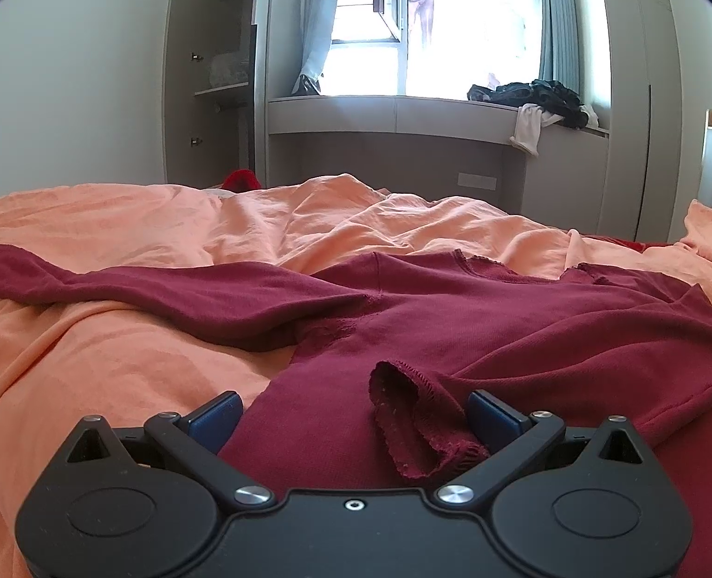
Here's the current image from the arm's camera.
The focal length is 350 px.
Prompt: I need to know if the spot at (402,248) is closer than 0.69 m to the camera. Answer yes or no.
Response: yes

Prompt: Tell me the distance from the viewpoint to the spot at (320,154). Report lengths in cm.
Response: 220.7 cm

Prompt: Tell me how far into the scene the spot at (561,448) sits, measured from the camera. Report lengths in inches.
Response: 3.1 in

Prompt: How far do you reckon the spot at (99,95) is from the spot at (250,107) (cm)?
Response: 78.5 cm

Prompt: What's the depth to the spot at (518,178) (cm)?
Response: 165.7 cm

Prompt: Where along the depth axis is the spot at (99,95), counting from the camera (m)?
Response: 1.098 m

